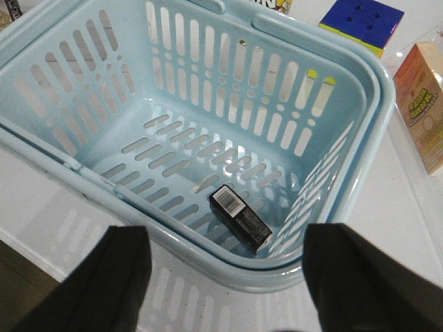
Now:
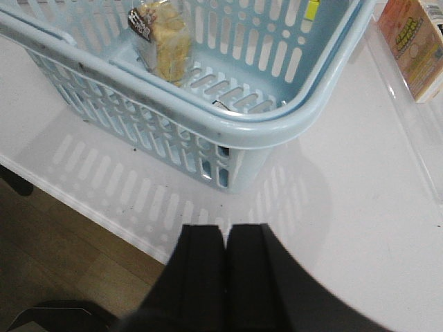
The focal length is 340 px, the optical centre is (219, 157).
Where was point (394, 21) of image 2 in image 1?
[408, 87]
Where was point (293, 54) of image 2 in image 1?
[303, 133]
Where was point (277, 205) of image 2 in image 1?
[286, 292]
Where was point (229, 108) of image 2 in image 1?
[236, 181]
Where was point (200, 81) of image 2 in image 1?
[207, 149]
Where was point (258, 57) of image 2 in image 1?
[267, 130]
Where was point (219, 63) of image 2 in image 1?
[226, 129]
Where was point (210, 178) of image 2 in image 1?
hidden
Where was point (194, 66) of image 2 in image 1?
[202, 132]
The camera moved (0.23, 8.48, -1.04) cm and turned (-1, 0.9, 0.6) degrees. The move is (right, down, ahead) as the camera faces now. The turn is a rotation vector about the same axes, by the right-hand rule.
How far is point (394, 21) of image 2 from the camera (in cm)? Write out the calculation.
Same point in image 1: (408, 87)
Lens distortion: small
Without the rotation = (408, 87) rotated by (1, -0.9, -0.6) degrees = (401, 79)
Disparity in y = 79 - 21 = 58 px
Pixels from centre = 79 - 157 = -78 px
Depth = (focal length · move down - pixels from centre · move ahead) / disparity = (340 · 8.48 - (-78) · (-1.04)) / 58 = (2883.2 - 81.12) / 58 = 2802.08 / 58 = 48.3 cm
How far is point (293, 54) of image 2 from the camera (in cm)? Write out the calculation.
Same point in image 1: (303, 133)
Lens distortion: small
Without the rotation = (303, 133) rotated by (1, -0.9, -0.6) degrees = (297, 126)
Disparity in y = 126 - 54 = 72 px
Pixels from centre = 126 - 157 = -31 px
Depth = (focal length · move down - pixels from centre · move ahead) / disparity = (340 · 8.48 - (-31) · (-1.04)) / 72 = (2883.2 - 32.24) / 72 = 2850.96 / 72 = 39.6 cm
